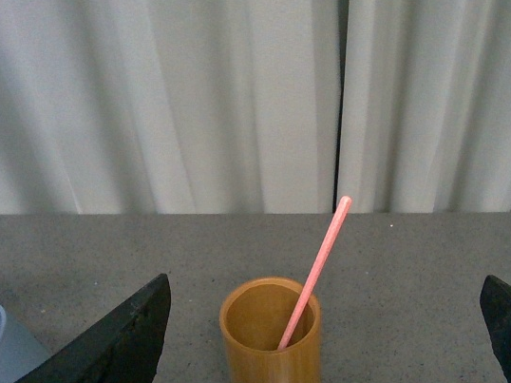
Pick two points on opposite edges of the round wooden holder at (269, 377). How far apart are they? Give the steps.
Actual size ≈ 7.4 cm
Edges: (225, 350), (319, 350)
Size in pixels = 319 - 225 = 94 px
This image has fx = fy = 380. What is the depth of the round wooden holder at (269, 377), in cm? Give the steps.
Distance = focal length · actual size / size in pixels = 380 · 7.4 / 94 = 29.9 cm
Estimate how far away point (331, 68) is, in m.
0.549
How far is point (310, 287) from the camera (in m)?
0.309
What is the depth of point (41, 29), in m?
0.525
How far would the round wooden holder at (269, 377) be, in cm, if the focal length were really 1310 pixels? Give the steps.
Distance = focal length · actual size / size in pixels = 1310 · 7.4 / 94 = 103.1 cm
